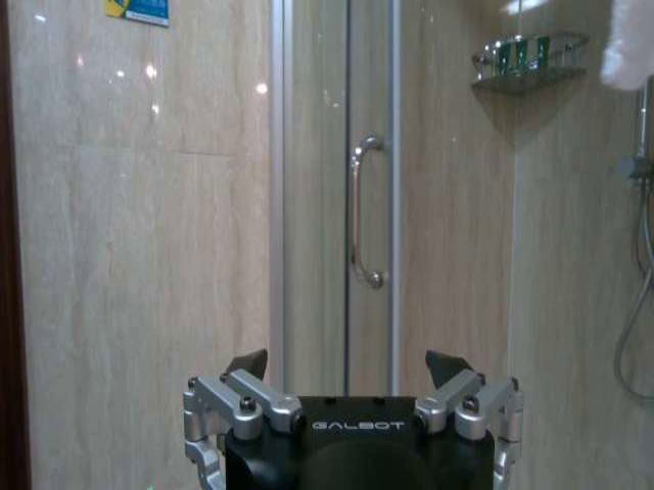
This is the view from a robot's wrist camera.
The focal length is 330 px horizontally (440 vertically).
How far is the spot at pixel (586, 346) to the spot at pixel (523, 241)? (in cm) Just the number. 29.6
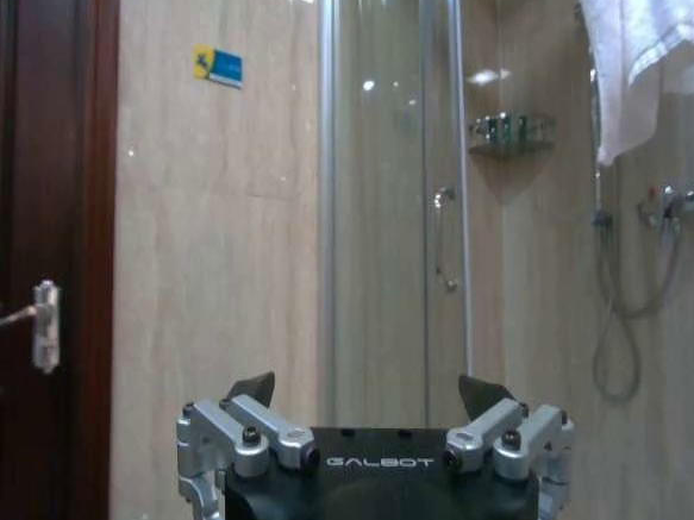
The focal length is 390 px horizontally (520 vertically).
How far is the spot at pixel (592, 217) to the spot at pixel (644, 445)? (in cm) Just the number. 53.5
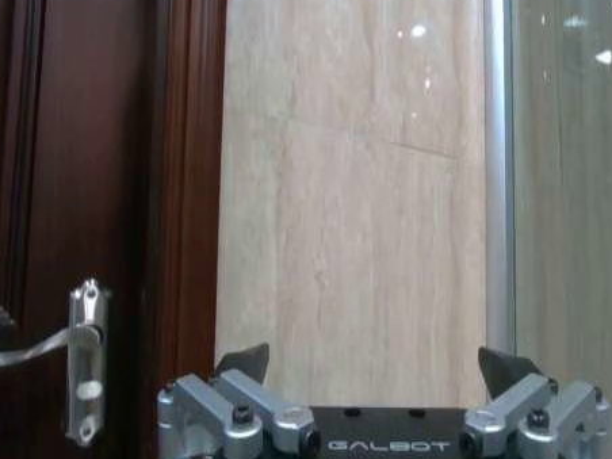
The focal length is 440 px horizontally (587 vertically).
How far is the spot at pixel (271, 173) to the spot at pixel (159, 152)? (in cm) Just the number. 13.6
